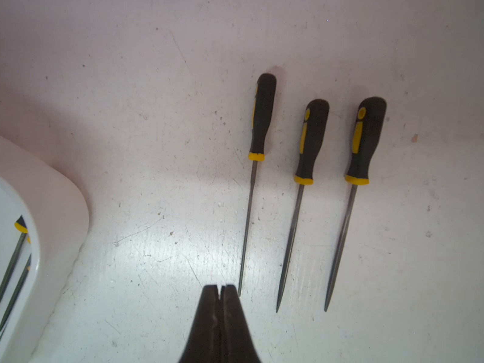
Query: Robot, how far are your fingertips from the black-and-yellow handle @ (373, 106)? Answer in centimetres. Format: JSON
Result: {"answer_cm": 15.9}
